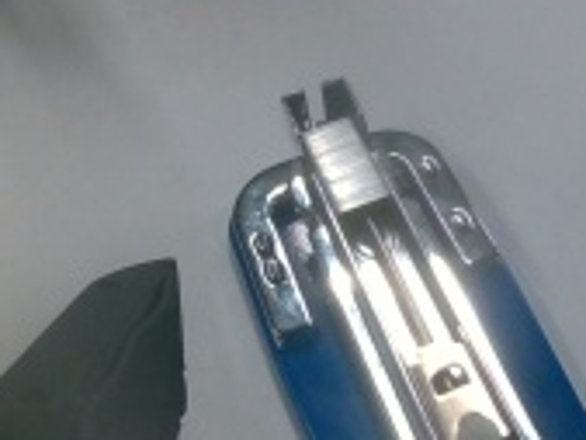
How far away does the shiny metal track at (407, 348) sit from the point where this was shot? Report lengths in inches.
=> 5.5 in
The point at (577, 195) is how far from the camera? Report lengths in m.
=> 0.187 m
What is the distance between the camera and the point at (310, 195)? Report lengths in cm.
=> 17.0 cm
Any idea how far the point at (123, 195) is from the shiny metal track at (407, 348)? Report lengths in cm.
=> 10.5 cm
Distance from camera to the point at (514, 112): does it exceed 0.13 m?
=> yes
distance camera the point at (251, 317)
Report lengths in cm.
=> 18.2 cm
